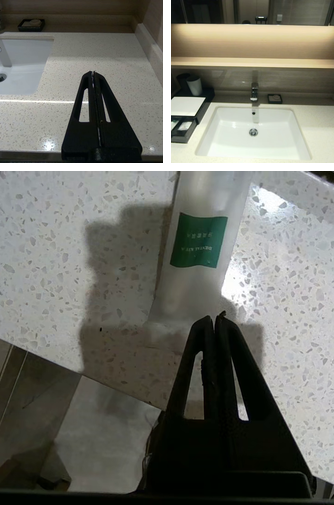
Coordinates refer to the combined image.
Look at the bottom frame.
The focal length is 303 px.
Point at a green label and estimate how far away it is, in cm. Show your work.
Position in the image: (199, 240)
Opposite edges: (193, 266), (203, 217)
Size in the image = √((203 - 193)² + (266 - 217)²) = 50 px
True size ≈ 2.5 cm
Depth = focal length × true size / size in the image = 303 × 2.5 / 50 = 15.2 cm
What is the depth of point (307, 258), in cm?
18.5
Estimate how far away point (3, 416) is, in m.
0.541
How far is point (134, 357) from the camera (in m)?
0.198
